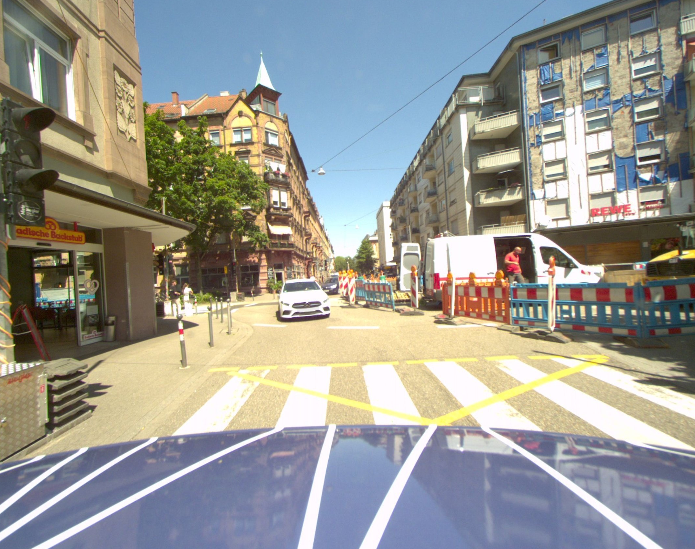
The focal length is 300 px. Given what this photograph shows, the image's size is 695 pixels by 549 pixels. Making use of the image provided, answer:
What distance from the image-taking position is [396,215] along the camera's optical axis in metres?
55.3

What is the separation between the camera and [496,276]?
9883 mm

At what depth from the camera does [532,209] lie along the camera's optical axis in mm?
22143

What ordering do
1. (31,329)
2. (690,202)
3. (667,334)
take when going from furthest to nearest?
(690,202), (31,329), (667,334)

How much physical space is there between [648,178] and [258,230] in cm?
2671

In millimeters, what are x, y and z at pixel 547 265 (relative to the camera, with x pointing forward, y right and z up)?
(9997, 6433, 296)

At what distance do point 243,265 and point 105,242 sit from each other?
75.5 feet

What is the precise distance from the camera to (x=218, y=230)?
25.4 m

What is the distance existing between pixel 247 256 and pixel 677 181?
32.0 meters

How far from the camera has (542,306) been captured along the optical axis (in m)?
6.54

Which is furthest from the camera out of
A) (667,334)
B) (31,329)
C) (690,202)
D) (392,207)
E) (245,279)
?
(392,207)

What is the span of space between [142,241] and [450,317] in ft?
29.4

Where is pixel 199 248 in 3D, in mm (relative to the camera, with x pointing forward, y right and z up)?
(24622, -12647, 2169)

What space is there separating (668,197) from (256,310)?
1009 inches

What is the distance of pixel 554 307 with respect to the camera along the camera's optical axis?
251 inches

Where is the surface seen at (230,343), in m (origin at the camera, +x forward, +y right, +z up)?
(7.66, -3.09, -1.81)

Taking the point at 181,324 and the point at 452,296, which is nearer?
the point at 452,296

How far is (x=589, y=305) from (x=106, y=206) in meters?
9.21

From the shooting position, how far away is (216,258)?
29.5m

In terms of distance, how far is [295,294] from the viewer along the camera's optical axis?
10.9 metres

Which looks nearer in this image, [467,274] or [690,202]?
[467,274]

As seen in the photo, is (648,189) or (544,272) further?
(648,189)

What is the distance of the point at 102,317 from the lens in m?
6.89
